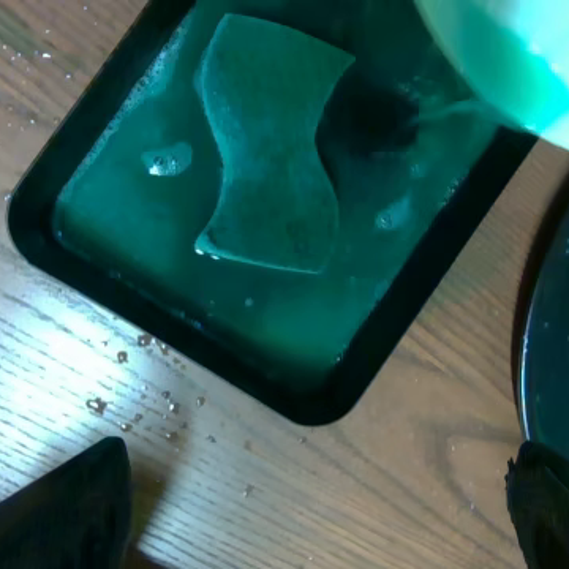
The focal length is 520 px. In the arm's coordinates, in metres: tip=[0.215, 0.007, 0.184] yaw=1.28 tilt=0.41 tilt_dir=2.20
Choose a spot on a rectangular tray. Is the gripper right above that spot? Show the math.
Rectangular tray: pixel (315, 405)
Spot straight below the gripper: (229, 300)
Offset right in the picture ≈ 0.046 m
Offset up in the picture ≈ -0.060 m
Picture right, in the arm's axes = (cos(yaw), sin(yaw)) = (cos(1.28), sin(1.28)) = (0.287, 0.958)
Picture up, in the arm's axes = (-sin(yaw), cos(yaw)) = (-0.958, 0.287)
Move = offset right × picture right + offset up × picture up = 0.046 × (0.287, 0.958) + (-0.060) × (-0.958, 0.287) = (0.071, 0.027) m
New position = tip + move = (0.215, 0.007) + (0.071, 0.027) = (0.286, 0.034) m
Distance to move = √(0.071² + 0.027²) = 0.076 m
Lined up (within 0.02 m)? 0.076 ≥ 0.02, so no
